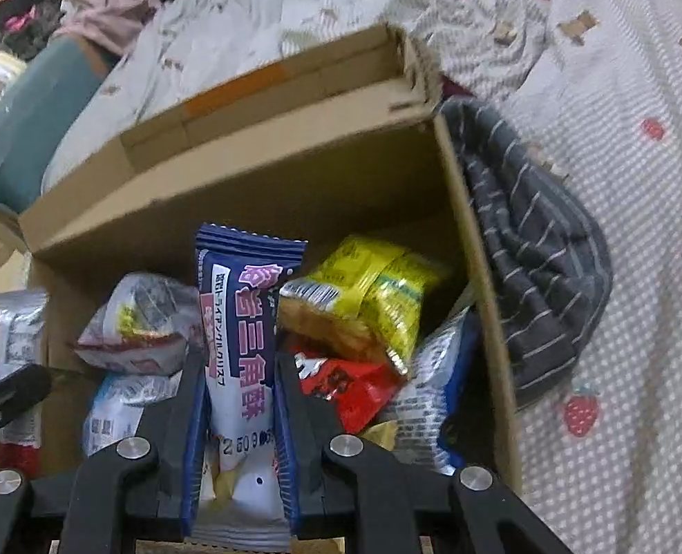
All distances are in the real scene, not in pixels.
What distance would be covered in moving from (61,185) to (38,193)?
30.3 cm

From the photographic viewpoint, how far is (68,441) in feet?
0.79

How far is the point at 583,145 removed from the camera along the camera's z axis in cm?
27.4

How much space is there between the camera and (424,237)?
273 mm

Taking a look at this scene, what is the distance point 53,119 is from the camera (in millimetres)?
555

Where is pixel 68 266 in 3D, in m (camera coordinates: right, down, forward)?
(-0.197, -0.006, 0.265)

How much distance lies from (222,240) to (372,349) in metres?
0.10

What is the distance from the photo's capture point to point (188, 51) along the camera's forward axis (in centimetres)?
69.0

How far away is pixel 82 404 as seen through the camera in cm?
26.3

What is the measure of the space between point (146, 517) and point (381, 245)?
18.5cm

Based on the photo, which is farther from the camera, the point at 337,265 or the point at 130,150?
the point at 130,150

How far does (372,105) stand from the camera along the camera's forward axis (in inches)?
9.39

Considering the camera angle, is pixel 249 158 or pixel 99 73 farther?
pixel 99 73

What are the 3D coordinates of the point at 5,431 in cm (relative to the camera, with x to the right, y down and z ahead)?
(-15.4, 7.9, 14.7)

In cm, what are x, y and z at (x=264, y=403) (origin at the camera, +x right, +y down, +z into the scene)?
(-1.8, 3.2, 10.3)

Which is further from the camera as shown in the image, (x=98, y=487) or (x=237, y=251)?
(x=237, y=251)

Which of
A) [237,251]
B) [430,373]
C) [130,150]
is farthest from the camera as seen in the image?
[130,150]

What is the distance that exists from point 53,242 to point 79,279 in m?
0.05

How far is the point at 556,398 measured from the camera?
215 millimetres

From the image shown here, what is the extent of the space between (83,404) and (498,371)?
10.92 inches

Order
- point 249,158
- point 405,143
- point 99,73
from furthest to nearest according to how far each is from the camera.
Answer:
1. point 99,73
2. point 249,158
3. point 405,143

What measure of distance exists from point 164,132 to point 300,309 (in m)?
0.27

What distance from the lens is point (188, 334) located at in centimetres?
24.7
